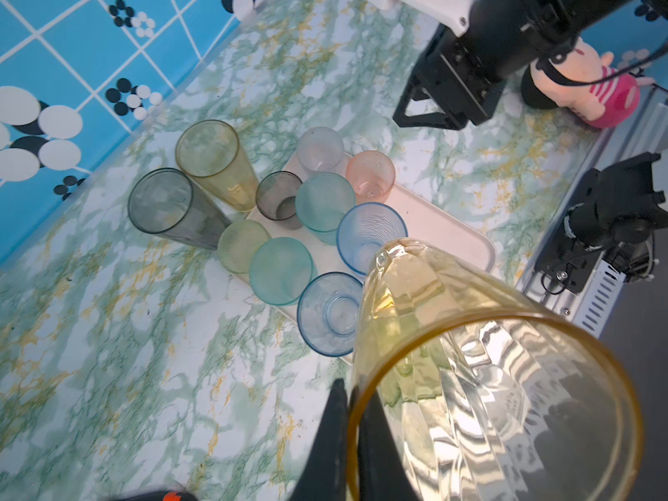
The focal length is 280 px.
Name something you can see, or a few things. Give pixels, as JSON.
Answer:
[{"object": "tilted translucent amber tumbler", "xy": [476, 373]}]

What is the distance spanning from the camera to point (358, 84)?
0.53m

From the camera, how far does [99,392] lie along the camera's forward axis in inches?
18.28

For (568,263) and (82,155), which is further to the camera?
(82,155)

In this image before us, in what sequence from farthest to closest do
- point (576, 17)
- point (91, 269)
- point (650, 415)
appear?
point (91, 269), point (650, 415), point (576, 17)

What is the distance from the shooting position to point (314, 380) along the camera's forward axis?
1.418 feet

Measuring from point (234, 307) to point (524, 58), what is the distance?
459mm

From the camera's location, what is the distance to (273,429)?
1.395 feet

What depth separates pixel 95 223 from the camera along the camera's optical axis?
0.53m

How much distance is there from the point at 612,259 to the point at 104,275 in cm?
82.7

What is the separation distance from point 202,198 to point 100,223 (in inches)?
11.13

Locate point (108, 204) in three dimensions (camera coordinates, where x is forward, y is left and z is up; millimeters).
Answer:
(533, 407, 81)

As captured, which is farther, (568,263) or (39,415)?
(39,415)

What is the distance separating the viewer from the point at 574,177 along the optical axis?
1.466ft

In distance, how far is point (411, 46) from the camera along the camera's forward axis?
538 mm

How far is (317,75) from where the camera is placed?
21.51 inches

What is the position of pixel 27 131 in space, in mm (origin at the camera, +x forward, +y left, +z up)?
(472, 488, 179)

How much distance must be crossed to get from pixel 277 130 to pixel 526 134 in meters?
0.46
